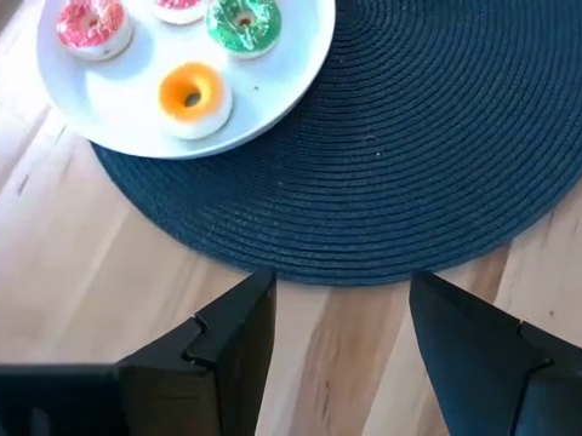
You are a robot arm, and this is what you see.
From the lens, the spot at pixel column 566, row 44 is about 24.6cm away.
In camera coordinates, the spot at pixel column 195, row 284 has a depth of 23.3cm.
Looking through the camera, the spot at pixel column 51, row 267 is about 24.7cm away.
From the viewpoint of this photo, the spot at pixel column 45, row 167 is 26.7cm away.
The vector from the spot at pixel column 45, row 167 to the spot at pixel column 566, row 44 has a length of 35.3cm.
The range from the camera to the spot at pixel column 529, row 154 is 22.9cm.
